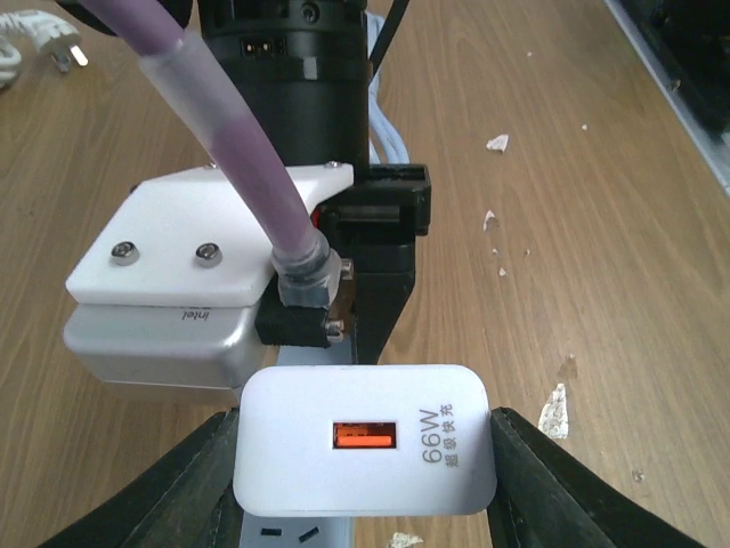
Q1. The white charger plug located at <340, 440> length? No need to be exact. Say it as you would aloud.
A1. five centimetres

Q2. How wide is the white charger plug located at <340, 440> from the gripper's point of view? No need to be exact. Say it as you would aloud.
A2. three centimetres

